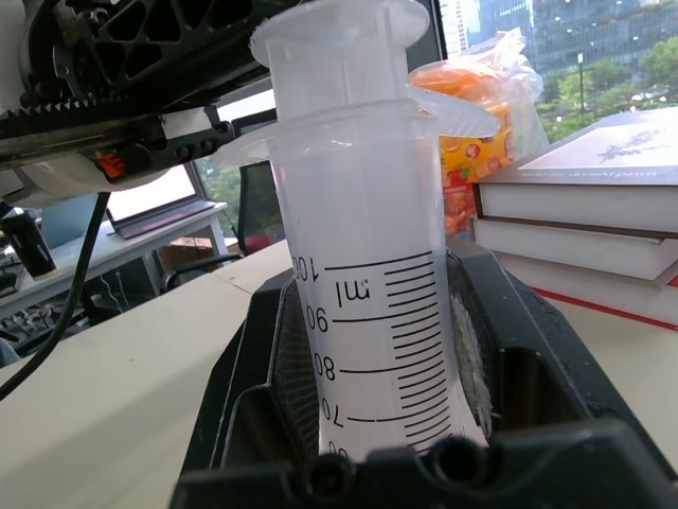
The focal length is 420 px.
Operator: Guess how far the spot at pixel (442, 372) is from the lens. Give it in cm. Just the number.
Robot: 8.5
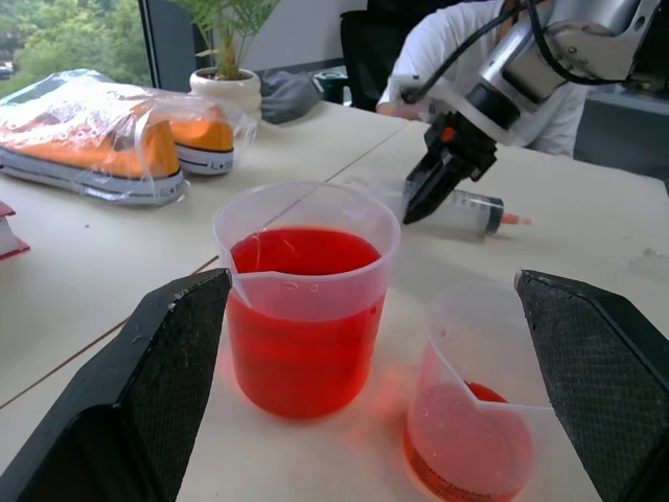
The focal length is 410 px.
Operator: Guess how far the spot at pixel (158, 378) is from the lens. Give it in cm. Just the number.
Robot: 6.4
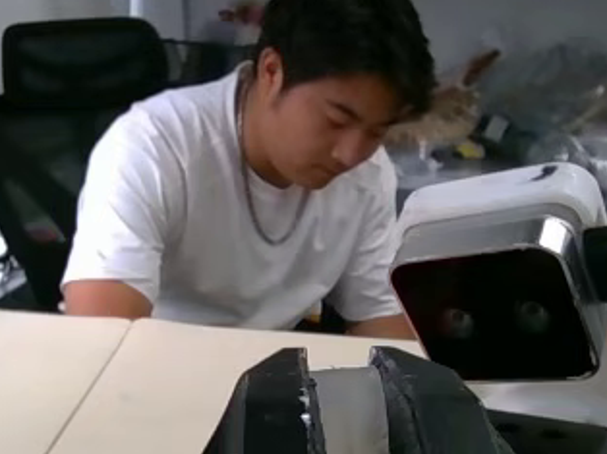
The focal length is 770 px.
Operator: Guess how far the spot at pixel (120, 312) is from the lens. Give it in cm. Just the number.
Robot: 85.7
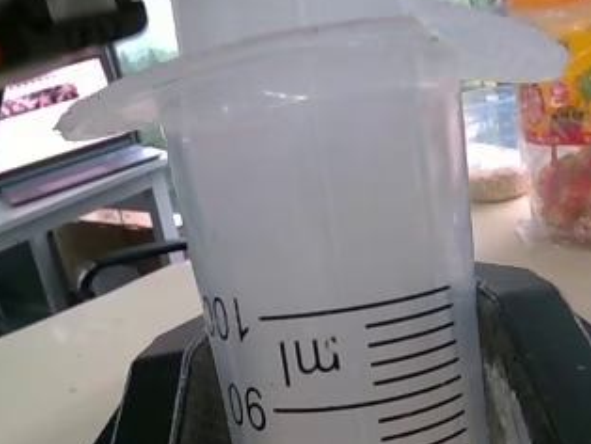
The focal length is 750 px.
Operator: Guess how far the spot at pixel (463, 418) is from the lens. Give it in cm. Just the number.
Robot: 8.1
